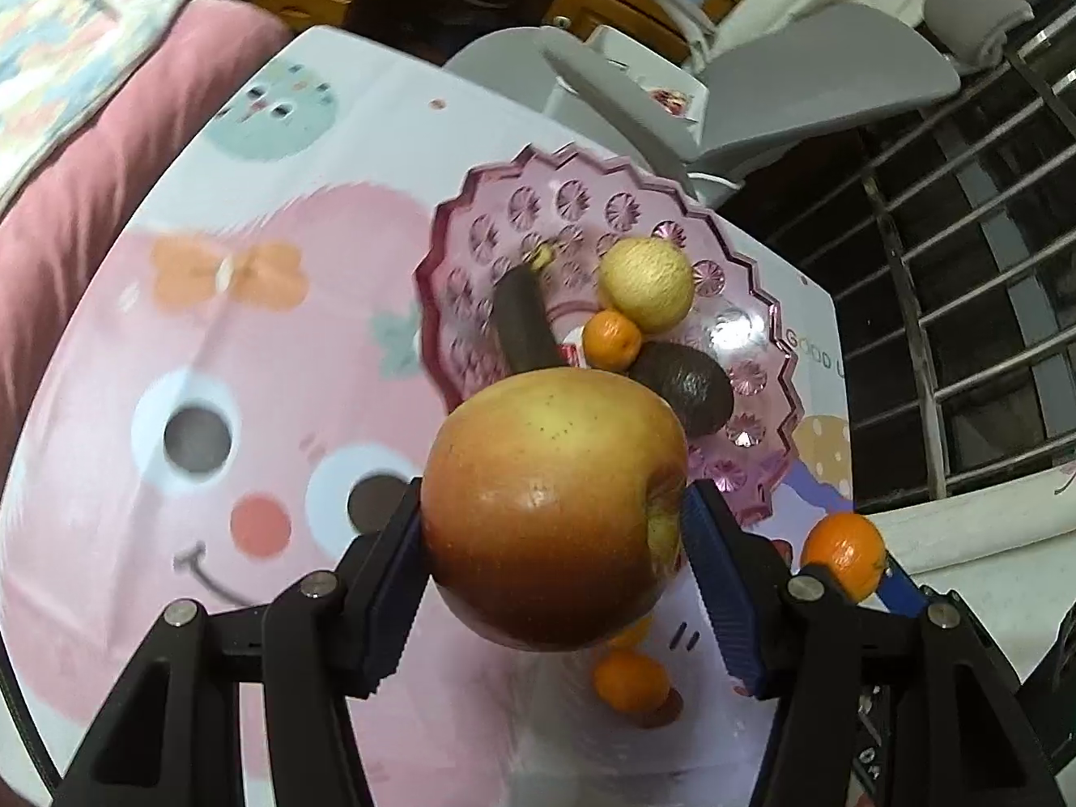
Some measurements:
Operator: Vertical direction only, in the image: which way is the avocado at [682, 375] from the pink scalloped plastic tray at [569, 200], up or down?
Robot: down
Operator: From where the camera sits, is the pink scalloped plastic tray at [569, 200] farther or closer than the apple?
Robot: farther
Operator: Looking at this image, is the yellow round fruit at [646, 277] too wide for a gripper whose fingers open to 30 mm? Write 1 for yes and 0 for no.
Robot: 1
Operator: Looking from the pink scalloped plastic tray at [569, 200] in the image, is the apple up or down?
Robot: down
